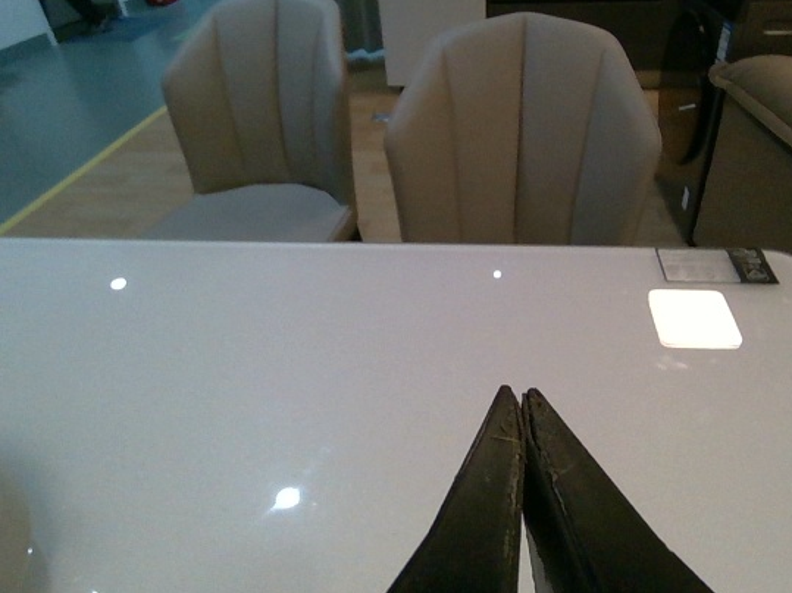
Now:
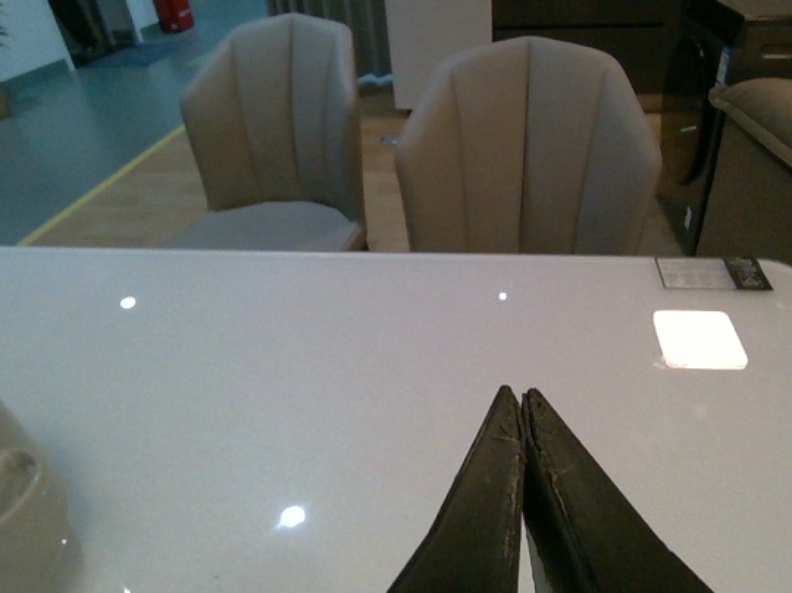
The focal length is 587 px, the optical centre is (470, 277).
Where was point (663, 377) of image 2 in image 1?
[664, 373]
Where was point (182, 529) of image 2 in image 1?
[160, 544]
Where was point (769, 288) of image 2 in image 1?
[775, 281]
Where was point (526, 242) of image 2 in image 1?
[521, 229]
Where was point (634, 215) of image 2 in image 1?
[633, 200]
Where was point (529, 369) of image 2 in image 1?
[528, 364]
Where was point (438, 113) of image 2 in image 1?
[430, 94]
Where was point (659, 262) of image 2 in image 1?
[659, 253]
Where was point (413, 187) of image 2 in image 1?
[404, 171]
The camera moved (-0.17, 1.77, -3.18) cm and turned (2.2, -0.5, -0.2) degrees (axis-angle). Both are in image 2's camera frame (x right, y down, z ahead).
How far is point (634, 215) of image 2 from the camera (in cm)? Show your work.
Same point in image 1: (633, 200)
Lens distortion: small
Without the rotation = (633, 200) rotated by (-2.2, 0.5, 0.2) degrees = (638, 223)
Parallax in y = 223 - 215 = 8 px, too small to triangulate
Depth by eye ≈ 100.8 cm
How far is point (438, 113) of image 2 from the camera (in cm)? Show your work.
Same point in image 1: (430, 94)
Lens distortion: small
Without the rotation = (430, 94) rotated by (-2.2, 0.5, 0.2) degrees = (436, 118)
Parallax in y = 118 - 113 = 5 px, too small to triangulate
Depth by eye ≈ 99.2 cm
